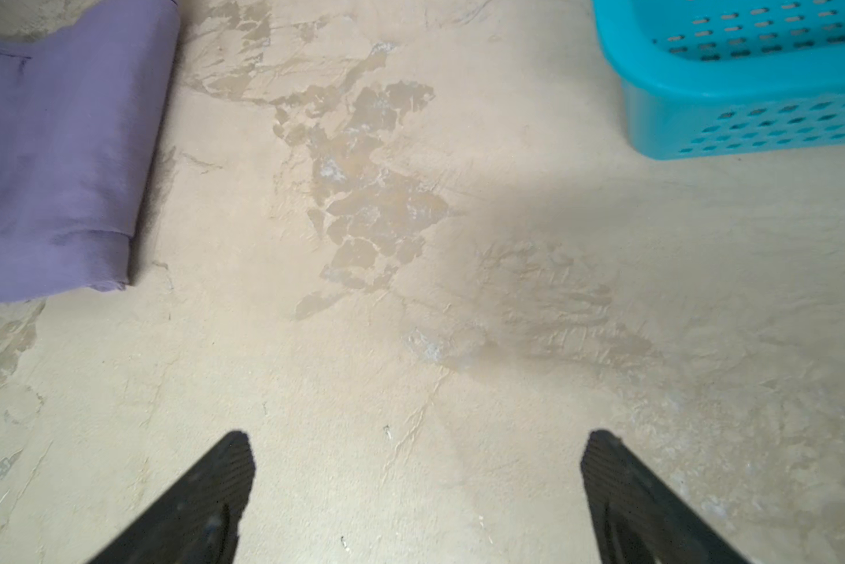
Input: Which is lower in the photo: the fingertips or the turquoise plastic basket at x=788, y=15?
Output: The fingertips are lower in the photo.
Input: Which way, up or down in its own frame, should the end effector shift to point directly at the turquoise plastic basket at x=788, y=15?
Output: You'd move up.
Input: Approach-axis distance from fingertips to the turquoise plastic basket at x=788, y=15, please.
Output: Roughly 19.6 cm ahead of the tips.
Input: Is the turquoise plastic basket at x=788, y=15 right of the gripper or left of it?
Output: It's right for the turquoise plastic basket at x=788, y=15.
